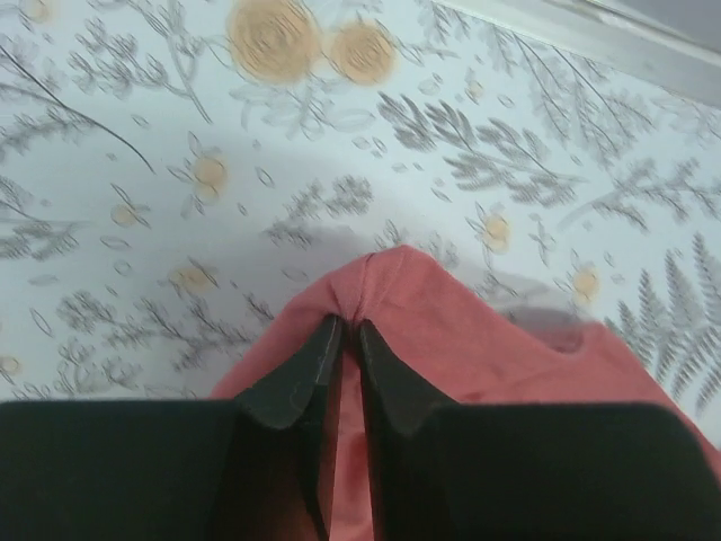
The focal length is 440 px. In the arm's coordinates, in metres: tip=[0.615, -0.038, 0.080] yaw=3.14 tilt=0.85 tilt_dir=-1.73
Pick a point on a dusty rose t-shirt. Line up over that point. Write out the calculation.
Dusty rose t-shirt: at (581, 363)
Where the gripper would land: (345, 325)
Error right in the picture ~ 0.131 m
Error up in the picture ~ -0.030 m
Picture right, in the arm's axes = (cos(yaw), sin(yaw)) = (cos(3.14), sin(3.14)) = (-1.000, 0.002)
Picture up, in the arm's axes = (-sin(yaw), cos(yaw)) = (-0.002, -1.000)
Move = error right * picture right + error up * picture up = 0.131 * (-1.000, 0.002) + (-0.030) * (-0.002, -1.000) = (-0.131, 0.030) m
Goal = tip + move = (0.615, -0.038) + (-0.131, 0.030) = (0.484, -0.008) m
Length of the move = sqrt((-0.131)**2 + 0.030**2) = 0.134 m
Lined up already (within 0.02 m)? 0.134 >= 0.02, so no
